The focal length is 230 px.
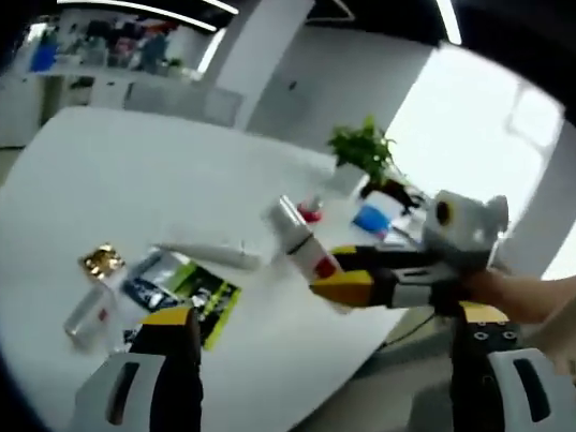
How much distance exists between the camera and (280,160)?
41.44 inches

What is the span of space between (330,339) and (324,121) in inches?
110.48

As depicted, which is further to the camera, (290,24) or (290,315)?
(290,24)

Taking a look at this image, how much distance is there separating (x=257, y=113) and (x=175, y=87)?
2.503m

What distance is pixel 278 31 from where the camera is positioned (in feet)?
6.841

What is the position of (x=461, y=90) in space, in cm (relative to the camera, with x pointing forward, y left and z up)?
(160.2, -178.3, 134.2)

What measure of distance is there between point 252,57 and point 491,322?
9.621 ft

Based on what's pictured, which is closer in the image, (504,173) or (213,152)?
(213,152)

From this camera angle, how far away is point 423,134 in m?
1.978

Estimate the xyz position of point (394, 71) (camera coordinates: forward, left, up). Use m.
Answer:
(2.068, -1.192, 1.716)

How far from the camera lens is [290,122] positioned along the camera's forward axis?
3.033 metres

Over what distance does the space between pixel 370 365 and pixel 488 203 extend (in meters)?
0.302

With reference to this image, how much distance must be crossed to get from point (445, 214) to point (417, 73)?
268.3cm

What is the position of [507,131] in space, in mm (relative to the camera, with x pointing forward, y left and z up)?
(1326, -2131, 845)

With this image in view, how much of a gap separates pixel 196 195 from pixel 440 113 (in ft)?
8.032

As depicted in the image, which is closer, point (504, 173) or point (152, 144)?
point (152, 144)

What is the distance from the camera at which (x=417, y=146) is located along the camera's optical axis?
6.666 feet

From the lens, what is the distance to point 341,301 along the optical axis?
0.561ft

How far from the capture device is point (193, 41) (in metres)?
4.028

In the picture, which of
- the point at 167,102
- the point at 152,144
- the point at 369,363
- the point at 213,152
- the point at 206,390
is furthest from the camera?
the point at 167,102

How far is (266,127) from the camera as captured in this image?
10.808ft

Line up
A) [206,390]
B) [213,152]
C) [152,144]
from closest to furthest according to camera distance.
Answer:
[206,390] → [152,144] → [213,152]

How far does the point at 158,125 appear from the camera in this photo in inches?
30.14
